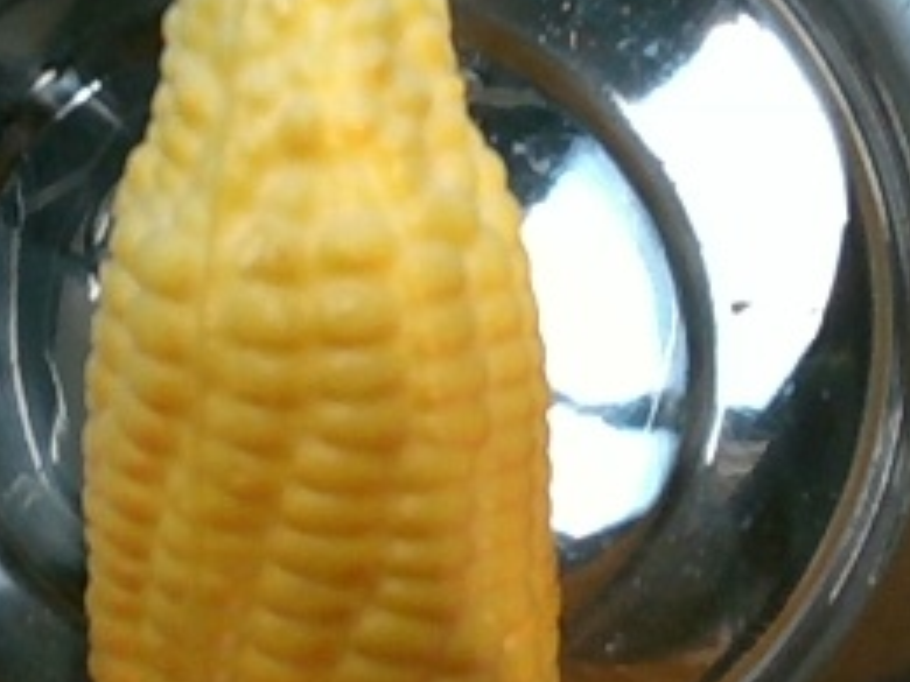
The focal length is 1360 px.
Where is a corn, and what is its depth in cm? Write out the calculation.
Location: (316, 522)
Opposite edges: (85, 491), (547, 491)
Size in the image = 547 - 85 = 462 px
Actual size ≈ 4.1 cm
Depth = focal length · actual size / size in the image = 1360 · 4.1 / 462 = 12.1 cm
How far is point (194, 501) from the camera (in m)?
0.115
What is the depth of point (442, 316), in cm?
11.2
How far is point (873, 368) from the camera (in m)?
0.223
